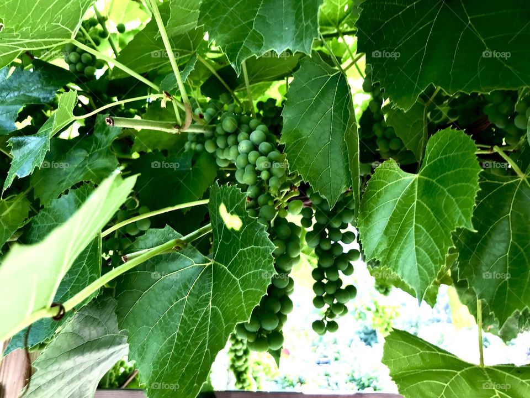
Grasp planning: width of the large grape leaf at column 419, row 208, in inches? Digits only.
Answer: 4.2
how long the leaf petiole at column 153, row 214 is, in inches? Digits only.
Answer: 3.7
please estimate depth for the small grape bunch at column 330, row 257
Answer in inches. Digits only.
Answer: 21.3
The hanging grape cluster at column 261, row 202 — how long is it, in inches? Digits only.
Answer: 8.0
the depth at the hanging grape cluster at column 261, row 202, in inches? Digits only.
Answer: 20.3
